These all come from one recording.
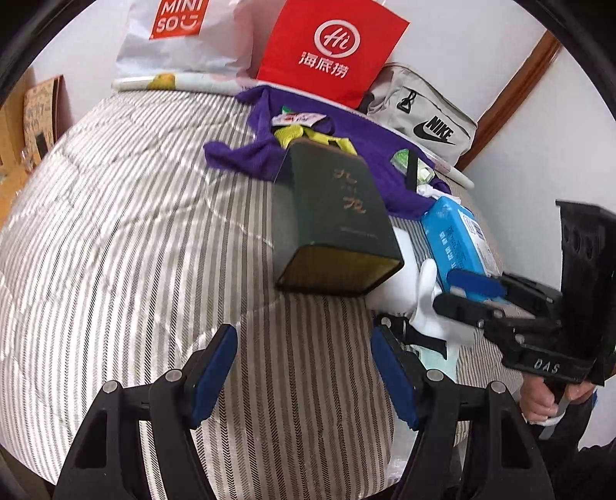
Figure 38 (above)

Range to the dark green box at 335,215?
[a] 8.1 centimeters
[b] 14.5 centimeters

[b]

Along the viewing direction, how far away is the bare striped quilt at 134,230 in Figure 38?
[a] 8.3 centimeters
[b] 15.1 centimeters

[b]

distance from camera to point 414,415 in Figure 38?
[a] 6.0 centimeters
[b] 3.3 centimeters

[a]

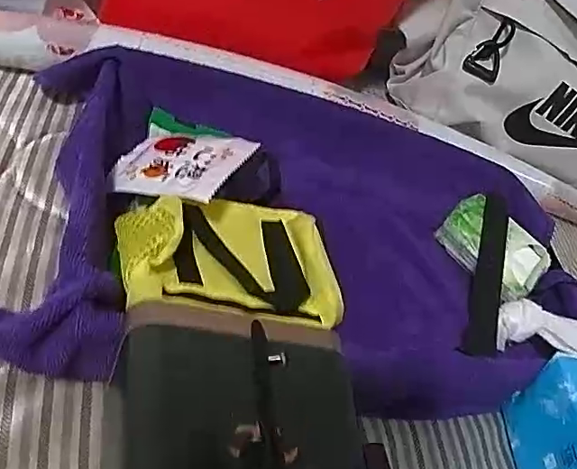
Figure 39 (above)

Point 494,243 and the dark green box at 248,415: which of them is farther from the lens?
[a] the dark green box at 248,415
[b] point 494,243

[b]

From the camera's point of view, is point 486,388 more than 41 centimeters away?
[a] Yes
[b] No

[b]

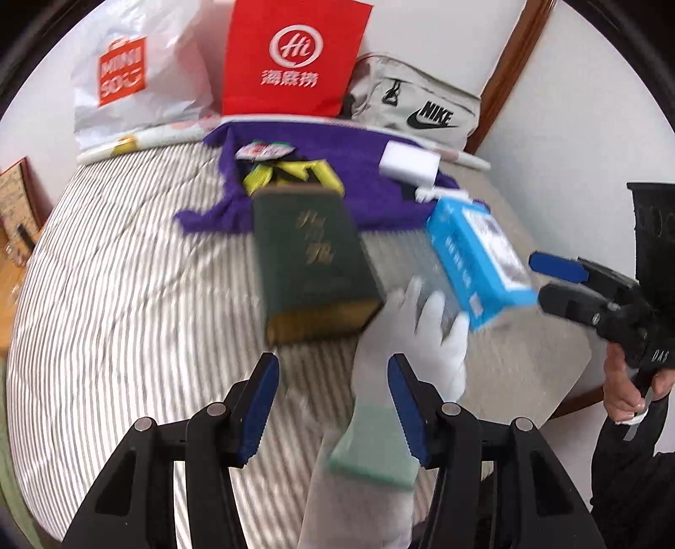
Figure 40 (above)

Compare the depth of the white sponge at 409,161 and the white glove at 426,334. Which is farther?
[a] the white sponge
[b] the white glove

[a]

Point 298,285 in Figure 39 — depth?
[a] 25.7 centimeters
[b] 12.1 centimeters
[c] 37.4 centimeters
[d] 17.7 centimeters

[a]

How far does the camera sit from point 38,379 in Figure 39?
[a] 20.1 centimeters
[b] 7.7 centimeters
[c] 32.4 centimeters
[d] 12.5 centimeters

[a]

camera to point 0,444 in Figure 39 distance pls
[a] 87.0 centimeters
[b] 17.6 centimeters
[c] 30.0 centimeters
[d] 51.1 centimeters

[b]

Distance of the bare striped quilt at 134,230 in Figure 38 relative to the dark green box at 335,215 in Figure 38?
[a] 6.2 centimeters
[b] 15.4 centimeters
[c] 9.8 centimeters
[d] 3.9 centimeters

[b]

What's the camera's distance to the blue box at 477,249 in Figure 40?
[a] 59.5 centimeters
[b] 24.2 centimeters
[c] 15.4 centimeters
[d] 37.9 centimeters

[b]

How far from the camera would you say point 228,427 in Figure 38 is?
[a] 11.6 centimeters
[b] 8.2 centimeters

[a]

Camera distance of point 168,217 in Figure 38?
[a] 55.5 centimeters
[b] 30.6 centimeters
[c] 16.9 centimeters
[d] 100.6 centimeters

[c]

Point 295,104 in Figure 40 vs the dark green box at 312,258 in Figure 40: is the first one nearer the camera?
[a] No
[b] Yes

[a]

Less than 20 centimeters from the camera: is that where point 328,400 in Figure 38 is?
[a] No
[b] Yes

[b]

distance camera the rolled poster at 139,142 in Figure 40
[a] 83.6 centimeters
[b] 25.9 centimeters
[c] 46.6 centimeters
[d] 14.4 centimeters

[b]

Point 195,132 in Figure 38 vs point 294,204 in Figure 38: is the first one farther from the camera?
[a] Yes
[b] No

[a]

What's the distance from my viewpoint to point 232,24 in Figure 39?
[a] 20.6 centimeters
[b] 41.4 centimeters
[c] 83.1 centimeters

[b]

